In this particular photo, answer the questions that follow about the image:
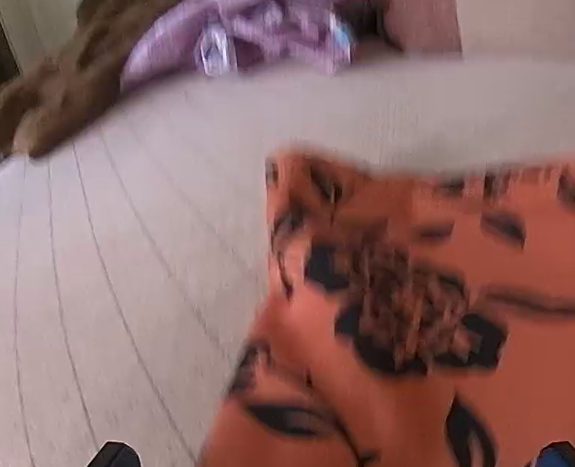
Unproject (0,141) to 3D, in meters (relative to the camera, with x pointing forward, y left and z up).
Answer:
(0.567, 0.409, 0.146)

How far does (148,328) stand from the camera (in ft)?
0.713

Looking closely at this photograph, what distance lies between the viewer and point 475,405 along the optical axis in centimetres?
13.4

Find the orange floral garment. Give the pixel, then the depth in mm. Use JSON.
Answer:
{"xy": [527, 397], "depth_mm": 131}

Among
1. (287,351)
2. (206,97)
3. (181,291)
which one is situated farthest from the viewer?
(206,97)

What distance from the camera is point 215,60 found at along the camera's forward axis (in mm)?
533

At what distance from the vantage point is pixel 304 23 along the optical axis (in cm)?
50.7

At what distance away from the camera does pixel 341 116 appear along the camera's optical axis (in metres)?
0.390

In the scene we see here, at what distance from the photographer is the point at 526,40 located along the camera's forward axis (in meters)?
0.511

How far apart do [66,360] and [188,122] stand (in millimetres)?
303

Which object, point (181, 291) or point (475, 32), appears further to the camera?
point (475, 32)

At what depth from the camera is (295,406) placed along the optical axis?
0.141m

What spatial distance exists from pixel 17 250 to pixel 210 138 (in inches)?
7.54

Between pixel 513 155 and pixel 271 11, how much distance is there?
34.6 cm

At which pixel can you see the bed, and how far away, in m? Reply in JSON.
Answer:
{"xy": [32, 321], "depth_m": 0.249}

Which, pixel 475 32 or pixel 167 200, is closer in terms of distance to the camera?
pixel 167 200

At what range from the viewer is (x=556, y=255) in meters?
0.187

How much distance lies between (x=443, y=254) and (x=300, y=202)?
7.0cm

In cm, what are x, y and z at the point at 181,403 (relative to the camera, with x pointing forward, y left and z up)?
(17.4, 4.3, -6.6)
